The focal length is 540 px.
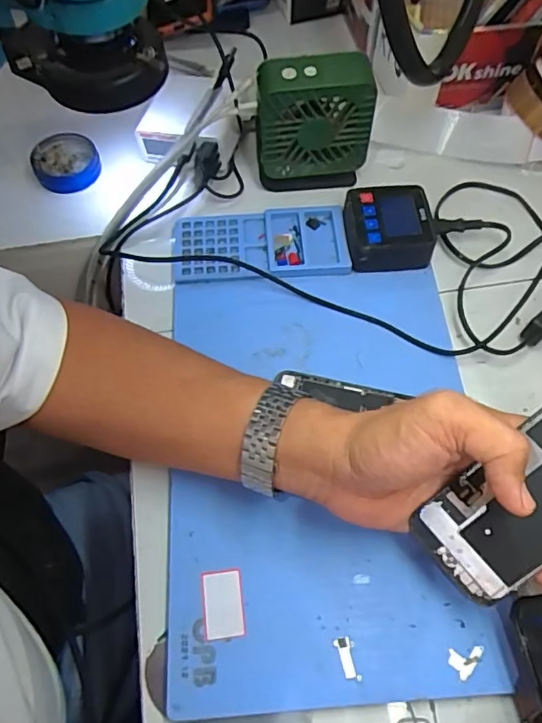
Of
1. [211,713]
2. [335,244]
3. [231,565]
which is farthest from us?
[335,244]

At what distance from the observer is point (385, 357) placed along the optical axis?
41.8 cm

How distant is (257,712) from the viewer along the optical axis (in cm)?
31.3

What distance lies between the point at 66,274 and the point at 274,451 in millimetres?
314

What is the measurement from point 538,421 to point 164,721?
0.28 meters

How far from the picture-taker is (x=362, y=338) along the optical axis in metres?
0.43

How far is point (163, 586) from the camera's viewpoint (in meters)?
0.36

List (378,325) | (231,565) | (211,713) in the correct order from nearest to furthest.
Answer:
(211,713)
(231,565)
(378,325)

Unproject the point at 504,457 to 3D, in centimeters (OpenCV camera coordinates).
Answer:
(10.7, 4.4, 24.9)

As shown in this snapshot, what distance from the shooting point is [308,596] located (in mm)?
344

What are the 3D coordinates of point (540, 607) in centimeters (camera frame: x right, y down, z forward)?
(14.4, 13.1, 28.8)

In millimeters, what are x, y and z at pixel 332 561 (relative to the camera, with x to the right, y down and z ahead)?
(40, 131, 353)

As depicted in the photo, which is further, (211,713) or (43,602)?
(43,602)

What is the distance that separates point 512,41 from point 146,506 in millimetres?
519

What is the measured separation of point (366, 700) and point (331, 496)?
126 mm

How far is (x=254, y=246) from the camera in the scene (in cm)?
46.9

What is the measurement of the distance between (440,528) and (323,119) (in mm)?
331

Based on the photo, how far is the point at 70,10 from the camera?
0.35 metres

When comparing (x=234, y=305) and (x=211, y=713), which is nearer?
(x=211, y=713)

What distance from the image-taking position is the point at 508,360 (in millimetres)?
430

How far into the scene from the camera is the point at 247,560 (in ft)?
1.16

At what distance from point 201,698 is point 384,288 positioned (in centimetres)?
32.2

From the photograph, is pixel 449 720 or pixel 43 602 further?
pixel 43 602
